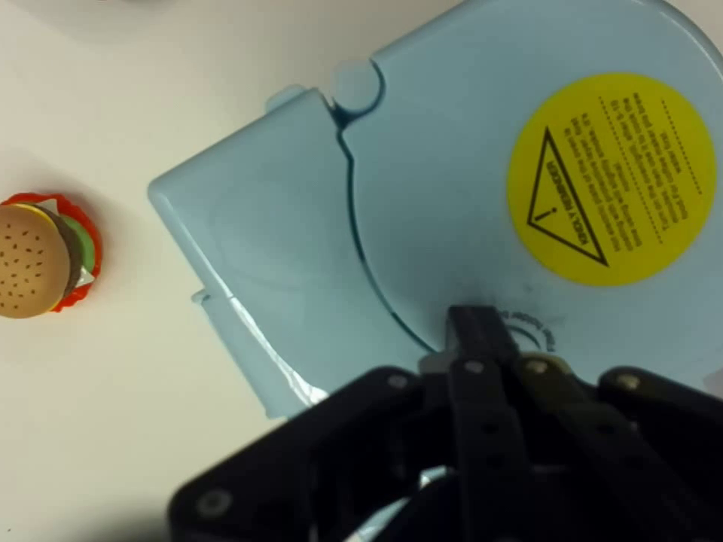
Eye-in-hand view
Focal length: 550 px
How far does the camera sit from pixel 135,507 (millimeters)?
430
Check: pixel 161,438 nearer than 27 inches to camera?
yep
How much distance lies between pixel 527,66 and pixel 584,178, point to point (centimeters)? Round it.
4
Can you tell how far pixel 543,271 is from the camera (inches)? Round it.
7
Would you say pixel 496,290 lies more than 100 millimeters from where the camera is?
yep
